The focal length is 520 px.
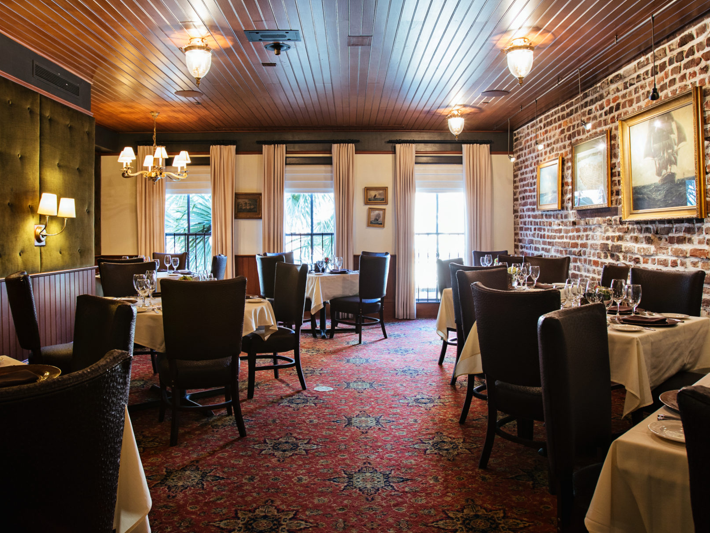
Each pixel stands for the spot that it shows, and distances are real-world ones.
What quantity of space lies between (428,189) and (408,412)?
5.55m

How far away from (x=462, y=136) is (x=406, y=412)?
6.11 metres

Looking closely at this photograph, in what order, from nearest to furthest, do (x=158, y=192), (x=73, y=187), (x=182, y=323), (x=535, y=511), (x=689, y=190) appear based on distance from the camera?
(x=535, y=511)
(x=182, y=323)
(x=689, y=190)
(x=73, y=187)
(x=158, y=192)

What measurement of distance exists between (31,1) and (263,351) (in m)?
3.26

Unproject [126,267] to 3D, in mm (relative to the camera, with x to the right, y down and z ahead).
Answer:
(-2296, 8, 5140)

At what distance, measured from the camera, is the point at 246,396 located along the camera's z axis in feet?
14.2

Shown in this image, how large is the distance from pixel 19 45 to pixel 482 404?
5344 mm

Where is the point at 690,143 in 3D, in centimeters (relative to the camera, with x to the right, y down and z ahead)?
(274, -101, 425)

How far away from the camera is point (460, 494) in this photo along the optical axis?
106 inches

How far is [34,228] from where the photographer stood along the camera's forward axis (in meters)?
5.08

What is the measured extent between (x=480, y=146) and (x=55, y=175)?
6343 mm

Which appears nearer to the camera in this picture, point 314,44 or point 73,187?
point 314,44

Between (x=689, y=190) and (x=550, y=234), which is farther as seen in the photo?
(x=550, y=234)

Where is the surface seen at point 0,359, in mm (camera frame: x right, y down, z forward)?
(-1601, 417, 2313)

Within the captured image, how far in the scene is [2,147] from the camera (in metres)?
4.59

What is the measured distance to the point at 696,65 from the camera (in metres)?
4.24

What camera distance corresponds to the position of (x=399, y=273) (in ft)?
28.3

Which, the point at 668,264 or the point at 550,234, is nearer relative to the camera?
the point at 668,264

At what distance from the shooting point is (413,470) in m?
2.98

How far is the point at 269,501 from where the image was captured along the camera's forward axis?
262 centimetres

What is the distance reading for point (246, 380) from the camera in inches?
192

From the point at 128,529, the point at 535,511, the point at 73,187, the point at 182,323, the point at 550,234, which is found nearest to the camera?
the point at 128,529

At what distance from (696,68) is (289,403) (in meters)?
4.29
